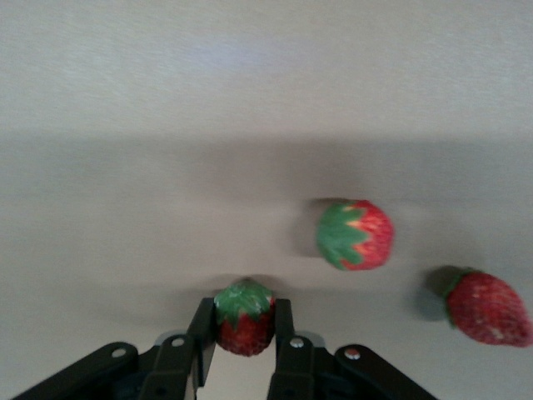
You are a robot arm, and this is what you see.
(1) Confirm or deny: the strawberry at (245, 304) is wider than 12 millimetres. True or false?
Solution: True.
